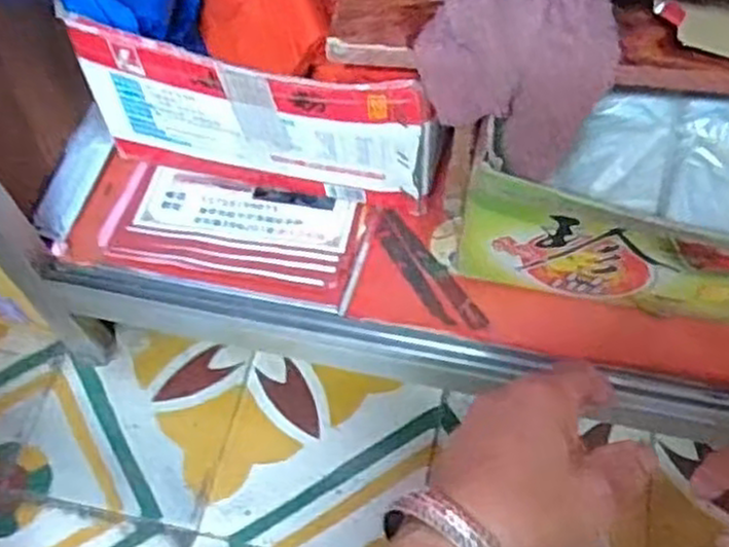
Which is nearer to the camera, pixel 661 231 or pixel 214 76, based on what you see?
pixel 661 231

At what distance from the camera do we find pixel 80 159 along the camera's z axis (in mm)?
768

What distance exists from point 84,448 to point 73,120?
32.2cm

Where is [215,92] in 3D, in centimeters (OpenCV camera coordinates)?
(-12.0, -14.6, 64.0)

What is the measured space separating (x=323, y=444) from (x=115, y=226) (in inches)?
11.30

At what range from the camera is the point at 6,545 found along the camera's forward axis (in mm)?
756

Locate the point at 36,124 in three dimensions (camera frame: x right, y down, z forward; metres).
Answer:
(-0.294, -0.133, 0.713)

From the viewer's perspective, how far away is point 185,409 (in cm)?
80.7

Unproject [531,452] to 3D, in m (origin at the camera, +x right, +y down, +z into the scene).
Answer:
(0.059, 0.064, 0.283)

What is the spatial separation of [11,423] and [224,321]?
0.922 feet

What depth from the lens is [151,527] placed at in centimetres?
74.6

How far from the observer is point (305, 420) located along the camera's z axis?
0.793m

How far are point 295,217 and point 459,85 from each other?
236mm

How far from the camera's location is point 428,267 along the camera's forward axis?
2.308 feet

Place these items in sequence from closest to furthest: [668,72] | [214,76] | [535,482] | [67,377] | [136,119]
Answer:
[535,482]
[668,72]
[214,76]
[136,119]
[67,377]

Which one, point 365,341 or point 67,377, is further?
point 67,377

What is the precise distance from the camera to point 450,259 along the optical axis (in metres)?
0.704

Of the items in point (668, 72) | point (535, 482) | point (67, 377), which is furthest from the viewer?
point (67, 377)

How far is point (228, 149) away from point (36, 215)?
189 mm

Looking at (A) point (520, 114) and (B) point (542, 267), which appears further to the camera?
(B) point (542, 267)

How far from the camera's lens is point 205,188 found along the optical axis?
0.767 meters

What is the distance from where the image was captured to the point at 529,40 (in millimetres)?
523

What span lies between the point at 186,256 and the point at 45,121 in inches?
7.03
